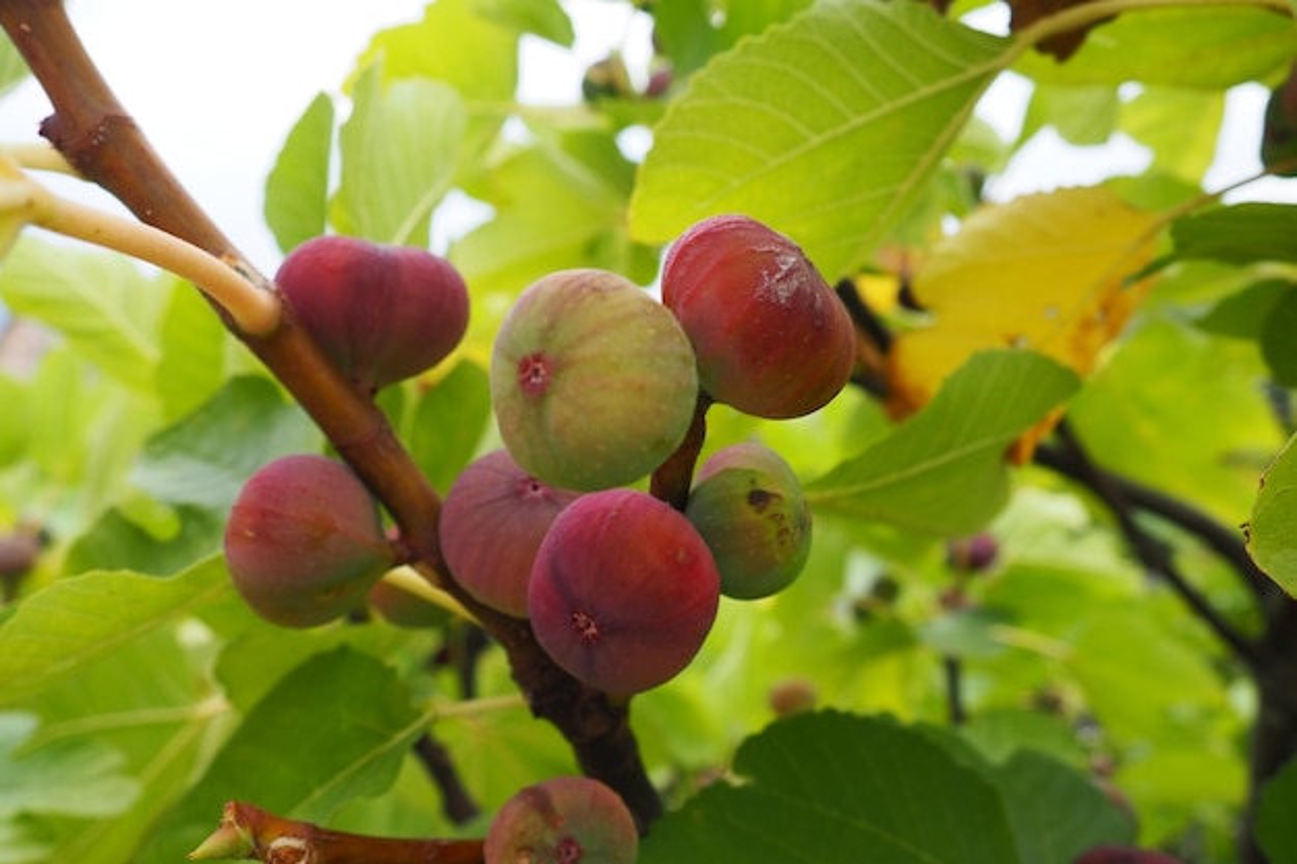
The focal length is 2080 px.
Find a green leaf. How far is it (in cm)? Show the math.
Pixel: (949, 448)
Edges: (817, 512), (1061, 365)
Size in pixels = sqrt((1061 - 817)^2 + (512 - 365)^2) = 285 px
True size ≈ 7.9 cm
Depth = focal length * true size / size in pixels = 2080 * 7.9 / 285 = 57.7 cm
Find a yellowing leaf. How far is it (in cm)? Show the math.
Pixel: (1024, 289)
Edges: (887, 369), (1155, 214)
Size in pixels = sqrt((1155 - 887)^2 + (369 - 214)^2) = 310 px
True size ≈ 10.2 cm
Depth = focal length * true size / size in pixels = 2080 * 10.2 / 310 = 68.4 cm
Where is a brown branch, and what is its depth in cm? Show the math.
Pixel: (1142, 539)
Edges: (1057, 427), (1256, 666)
Size in pixels = sqrt((1256 - 1057)^2 + (666 - 427)^2) = 311 px
True size ≈ 13.1 cm
Depth = focal length * true size / size in pixels = 2080 * 13.1 / 311 = 87.6 cm
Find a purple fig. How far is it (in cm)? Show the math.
Pixel: (759, 318)
Edges: (690, 228), (823, 405)
Size in pixels = sqrt((823 - 690)^2 + (405 - 228)^2) = 221 px
True size ≈ 4.5 cm
Depth = focal length * true size / size in pixels = 2080 * 4.5 / 221 = 42.4 cm
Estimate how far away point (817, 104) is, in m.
0.581
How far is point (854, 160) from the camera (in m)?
0.597
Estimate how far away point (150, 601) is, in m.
0.520
